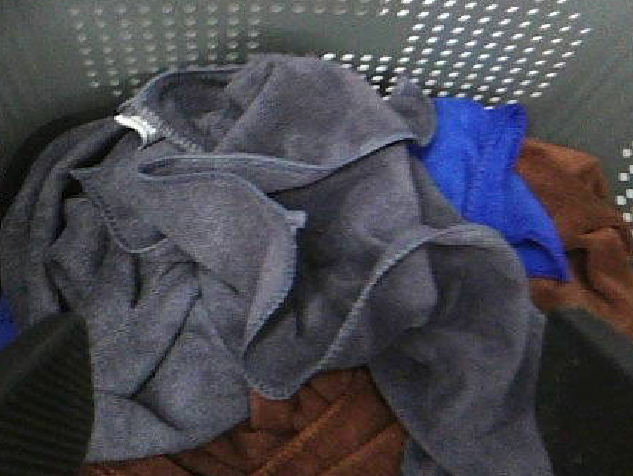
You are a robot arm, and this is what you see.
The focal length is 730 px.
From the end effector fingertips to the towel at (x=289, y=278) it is 15.7 cm.
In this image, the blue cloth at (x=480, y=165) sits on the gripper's right.
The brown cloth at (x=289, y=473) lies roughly 20.3 cm from the fingertips.
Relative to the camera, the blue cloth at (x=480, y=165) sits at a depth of 37.9 cm.
